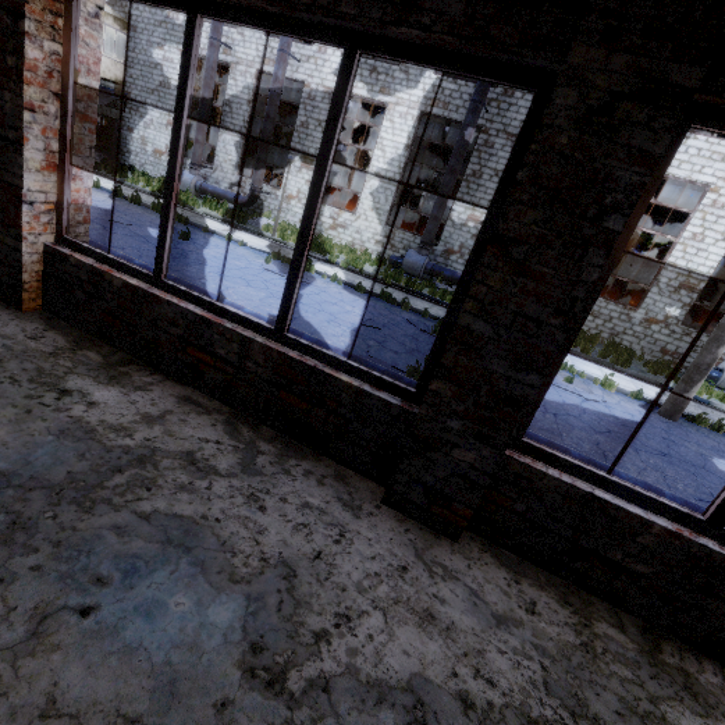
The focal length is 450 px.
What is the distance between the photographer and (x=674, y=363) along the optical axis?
65.5 ft

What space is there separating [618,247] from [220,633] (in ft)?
9.77

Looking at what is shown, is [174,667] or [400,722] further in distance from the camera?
[400,722]

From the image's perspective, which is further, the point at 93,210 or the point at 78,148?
the point at 93,210

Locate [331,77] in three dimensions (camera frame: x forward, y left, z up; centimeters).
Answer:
(2156, 157, 1368)

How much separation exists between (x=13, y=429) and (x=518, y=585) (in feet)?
11.4

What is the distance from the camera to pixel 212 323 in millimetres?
3671

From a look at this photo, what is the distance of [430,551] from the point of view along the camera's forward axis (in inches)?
119

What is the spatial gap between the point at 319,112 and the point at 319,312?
15349mm

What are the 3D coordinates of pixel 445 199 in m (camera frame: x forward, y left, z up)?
(20.16, -3.59, 7.19)

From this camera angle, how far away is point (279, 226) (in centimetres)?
2164

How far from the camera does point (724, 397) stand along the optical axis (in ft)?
54.6

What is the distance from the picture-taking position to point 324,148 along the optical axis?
312 cm

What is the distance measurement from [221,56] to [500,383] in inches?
1070

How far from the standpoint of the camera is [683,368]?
65.2 ft

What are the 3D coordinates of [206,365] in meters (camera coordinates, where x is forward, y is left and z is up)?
(3.80, 1.37, -0.03)

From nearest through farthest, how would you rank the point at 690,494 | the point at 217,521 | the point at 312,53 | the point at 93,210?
the point at 217,521 → the point at 690,494 → the point at 93,210 → the point at 312,53

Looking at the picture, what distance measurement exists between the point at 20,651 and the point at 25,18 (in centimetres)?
435

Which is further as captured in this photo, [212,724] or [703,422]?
[703,422]

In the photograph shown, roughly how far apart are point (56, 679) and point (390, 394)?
2.47 metres

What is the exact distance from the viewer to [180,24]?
920 inches

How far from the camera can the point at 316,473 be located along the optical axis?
3.38 meters

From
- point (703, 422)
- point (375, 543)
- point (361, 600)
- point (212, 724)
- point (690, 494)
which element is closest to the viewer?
point (212, 724)
